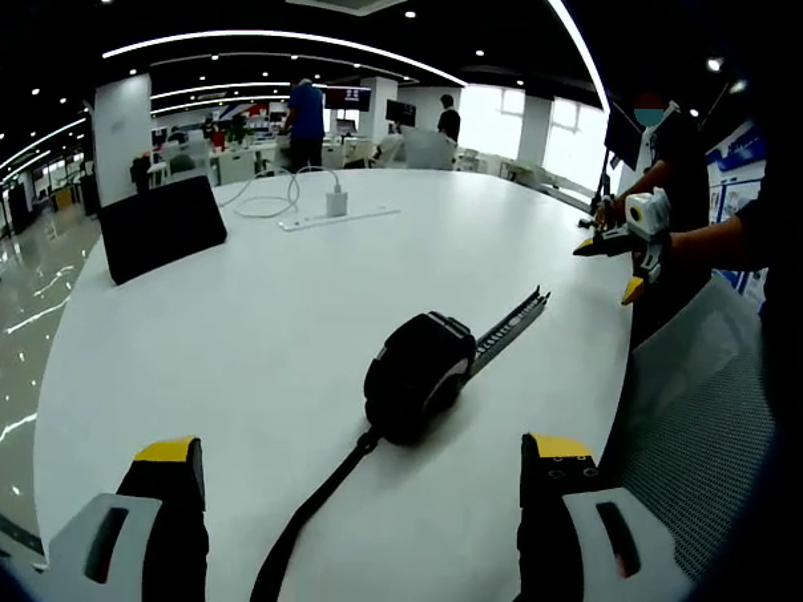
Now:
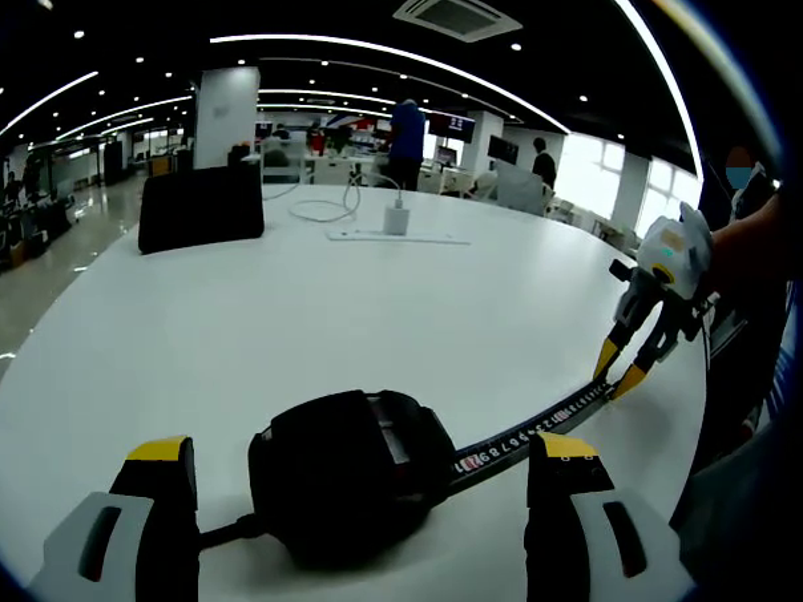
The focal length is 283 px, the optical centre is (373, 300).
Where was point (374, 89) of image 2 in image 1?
[264, 74]
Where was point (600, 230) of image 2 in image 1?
[507, 171]
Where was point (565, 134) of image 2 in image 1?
[462, 87]
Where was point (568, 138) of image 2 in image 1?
[465, 91]
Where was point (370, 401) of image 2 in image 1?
[429, 318]
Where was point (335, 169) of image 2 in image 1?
[239, 161]
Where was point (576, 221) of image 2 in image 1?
[482, 166]
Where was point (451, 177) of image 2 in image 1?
[350, 146]
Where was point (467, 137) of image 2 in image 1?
[364, 106]
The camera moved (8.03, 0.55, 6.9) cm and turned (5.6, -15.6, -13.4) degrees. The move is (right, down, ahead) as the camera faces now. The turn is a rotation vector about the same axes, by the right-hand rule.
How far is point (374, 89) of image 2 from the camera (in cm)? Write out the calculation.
In image 1: (264, 74)
Lens distortion: too large to triangulate
Estimated depth ≈ 501.2 cm
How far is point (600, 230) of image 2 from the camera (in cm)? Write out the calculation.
In image 1: (507, 171)
Lens distortion: too large to triangulate
Estimated depth ≈ 373.5 cm
